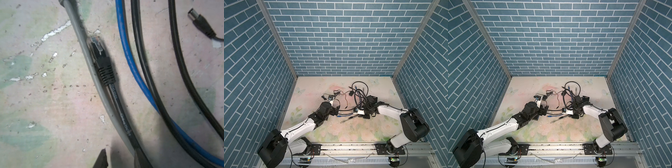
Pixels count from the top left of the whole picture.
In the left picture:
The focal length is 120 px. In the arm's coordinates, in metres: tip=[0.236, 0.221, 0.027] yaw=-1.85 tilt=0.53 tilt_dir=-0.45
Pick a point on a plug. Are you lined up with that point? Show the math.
Plug: at (99, 58)
Going straight down, the gripper lands at: (115, 146)
Error right in the picture ~ -0.016 m
Error up in the picture ~ 0.074 m
Picture right, in the arm's axes = (cos(yaw), sin(yaw)) = (cos(-1.85), sin(-1.85)) = (-0.276, -0.961)
Picture up, in the arm's axes = (-sin(yaw), cos(yaw)) = (0.961, -0.276)
Move = error right * picture right + error up * picture up = -0.016 * (-0.276, -0.961) + 0.074 * (0.961, -0.276) = (0.076, -0.005) m
Goal = tip + move = (0.236, 0.221) + (0.076, -0.005) = (0.312, 0.216) m
Length of the move = sqrt(0.076**2 + (-0.005)**2) = 0.076 m
Lined up (within 0.02 m)? 0.076 >= 0.02, so no
